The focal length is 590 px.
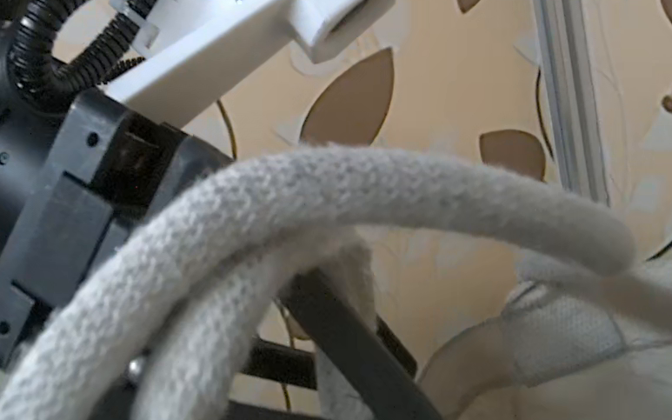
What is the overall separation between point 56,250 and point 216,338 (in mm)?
61

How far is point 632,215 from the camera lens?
77.4cm

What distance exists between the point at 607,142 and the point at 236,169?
29.06 inches

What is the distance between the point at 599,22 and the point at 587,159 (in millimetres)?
147

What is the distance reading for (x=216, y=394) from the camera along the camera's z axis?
3.32 inches

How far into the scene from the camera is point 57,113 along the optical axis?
154 mm

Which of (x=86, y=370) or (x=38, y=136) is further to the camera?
(x=38, y=136)

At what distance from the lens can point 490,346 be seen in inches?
10.68

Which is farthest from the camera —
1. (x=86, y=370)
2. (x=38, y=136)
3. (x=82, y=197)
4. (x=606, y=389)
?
(x=606, y=389)

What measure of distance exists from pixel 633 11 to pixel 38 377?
27.86 inches

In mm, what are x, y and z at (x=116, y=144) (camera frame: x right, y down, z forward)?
(-50, -14, 126)

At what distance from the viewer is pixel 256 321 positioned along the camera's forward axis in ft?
0.30

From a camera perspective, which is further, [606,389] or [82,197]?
[606,389]

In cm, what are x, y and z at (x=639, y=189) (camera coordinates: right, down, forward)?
(30.9, -2.8, 75.1)

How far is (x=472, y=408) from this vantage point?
277 mm

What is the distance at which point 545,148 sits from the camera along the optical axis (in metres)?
0.78

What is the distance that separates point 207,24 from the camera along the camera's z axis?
155 millimetres

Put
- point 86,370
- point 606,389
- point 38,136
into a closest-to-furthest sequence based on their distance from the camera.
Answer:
1. point 86,370
2. point 38,136
3. point 606,389

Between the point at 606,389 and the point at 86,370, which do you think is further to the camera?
the point at 606,389

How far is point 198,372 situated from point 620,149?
0.74m

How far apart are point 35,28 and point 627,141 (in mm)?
709

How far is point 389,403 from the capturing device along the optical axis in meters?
0.14

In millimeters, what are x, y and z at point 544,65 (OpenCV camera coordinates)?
(225, -160, 751)
